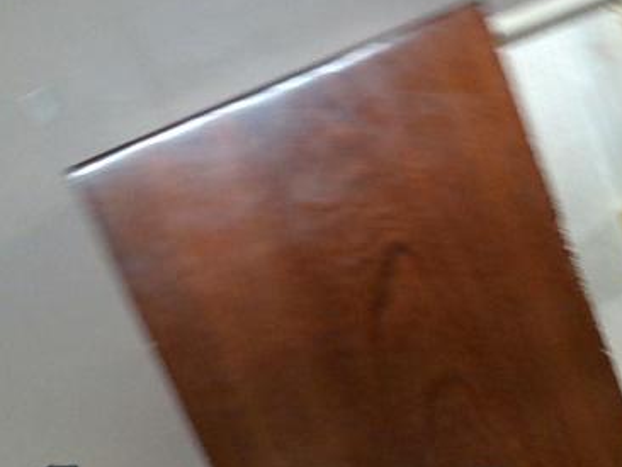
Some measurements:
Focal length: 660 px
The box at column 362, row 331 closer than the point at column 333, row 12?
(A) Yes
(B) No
(A)
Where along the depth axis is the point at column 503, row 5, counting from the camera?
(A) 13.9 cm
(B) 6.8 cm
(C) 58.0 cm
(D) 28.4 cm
(C)
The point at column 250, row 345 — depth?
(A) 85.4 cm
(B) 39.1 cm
(B)
